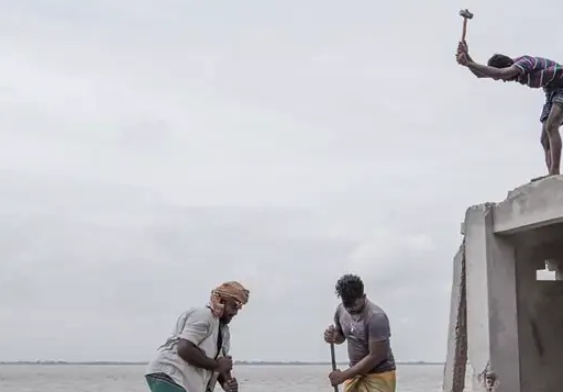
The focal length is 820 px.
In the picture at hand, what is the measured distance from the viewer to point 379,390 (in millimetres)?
6131

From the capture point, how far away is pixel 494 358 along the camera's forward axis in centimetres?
739

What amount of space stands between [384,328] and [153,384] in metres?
1.80

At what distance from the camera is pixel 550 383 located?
302 inches

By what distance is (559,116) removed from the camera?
752cm

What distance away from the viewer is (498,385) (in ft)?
24.1

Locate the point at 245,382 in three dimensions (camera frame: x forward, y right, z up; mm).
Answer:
(62134, -2724, -14240)

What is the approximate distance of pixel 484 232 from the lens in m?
7.61

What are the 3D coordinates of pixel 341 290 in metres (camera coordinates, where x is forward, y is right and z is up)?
(6.25, 0.46, -0.73)

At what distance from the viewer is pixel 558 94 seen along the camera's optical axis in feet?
24.9

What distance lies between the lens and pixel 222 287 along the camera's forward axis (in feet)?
21.0

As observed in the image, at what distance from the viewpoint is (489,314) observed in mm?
7453

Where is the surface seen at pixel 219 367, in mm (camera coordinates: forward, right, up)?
(6210, -469, -1301)
